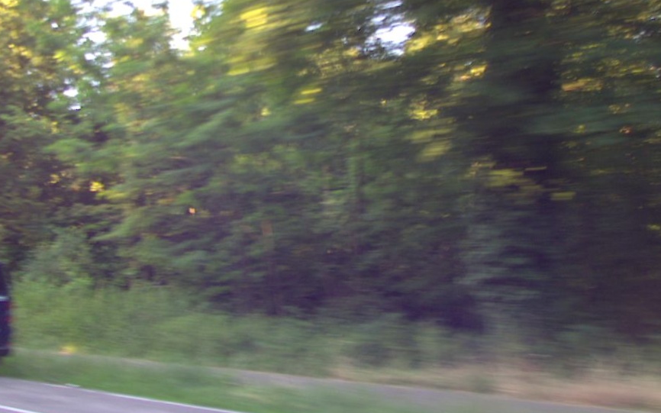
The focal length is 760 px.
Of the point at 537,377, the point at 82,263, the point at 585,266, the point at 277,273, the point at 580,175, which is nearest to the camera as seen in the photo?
the point at 537,377

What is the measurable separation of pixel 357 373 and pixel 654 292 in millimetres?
7395

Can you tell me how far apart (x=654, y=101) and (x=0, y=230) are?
21.9 m

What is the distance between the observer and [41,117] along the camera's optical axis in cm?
2901

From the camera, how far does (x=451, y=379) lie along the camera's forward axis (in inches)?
478

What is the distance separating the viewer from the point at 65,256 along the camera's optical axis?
21393mm

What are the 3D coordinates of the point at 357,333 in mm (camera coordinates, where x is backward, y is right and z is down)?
(-15530, 521, 2503)

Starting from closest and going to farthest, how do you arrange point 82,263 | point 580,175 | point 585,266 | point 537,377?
1. point 537,377
2. point 580,175
3. point 585,266
4. point 82,263

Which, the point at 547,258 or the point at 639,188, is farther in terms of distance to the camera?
the point at 639,188

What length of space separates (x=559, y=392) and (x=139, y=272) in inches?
578

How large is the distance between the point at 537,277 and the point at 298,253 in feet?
29.1

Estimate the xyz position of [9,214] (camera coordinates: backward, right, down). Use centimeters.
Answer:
(-2846, -1255, 29)

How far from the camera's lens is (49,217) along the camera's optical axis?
2741 centimetres

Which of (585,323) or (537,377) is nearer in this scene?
(537,377)

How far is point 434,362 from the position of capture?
1351 cm

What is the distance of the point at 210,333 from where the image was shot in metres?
14.8

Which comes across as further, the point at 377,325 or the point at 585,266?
the point at 585,266

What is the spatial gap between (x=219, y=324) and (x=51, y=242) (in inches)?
484

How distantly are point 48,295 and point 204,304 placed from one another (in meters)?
5.10

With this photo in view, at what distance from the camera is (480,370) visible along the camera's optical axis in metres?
12.2

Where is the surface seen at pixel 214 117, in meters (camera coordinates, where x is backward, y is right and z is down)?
(-17.79, -2.73, -2.03)

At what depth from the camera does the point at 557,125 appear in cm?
1014

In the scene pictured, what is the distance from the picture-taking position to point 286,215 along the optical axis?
21390 millimetres
